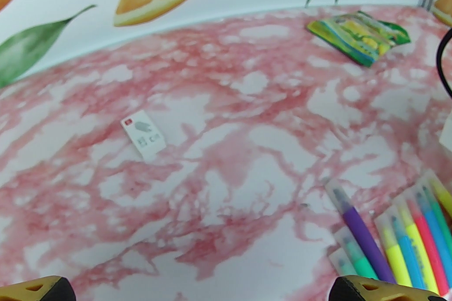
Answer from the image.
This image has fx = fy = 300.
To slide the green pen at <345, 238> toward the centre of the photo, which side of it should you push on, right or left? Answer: Right.
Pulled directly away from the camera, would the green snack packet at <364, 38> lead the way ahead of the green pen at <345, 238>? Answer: Yes.
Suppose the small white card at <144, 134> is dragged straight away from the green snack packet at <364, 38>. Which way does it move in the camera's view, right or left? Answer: Left.
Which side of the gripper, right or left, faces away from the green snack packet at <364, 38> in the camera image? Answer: Left.
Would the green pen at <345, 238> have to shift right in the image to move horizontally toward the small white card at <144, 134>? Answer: No.
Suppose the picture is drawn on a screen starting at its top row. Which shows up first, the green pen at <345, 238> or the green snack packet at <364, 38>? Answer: The green snack packet.
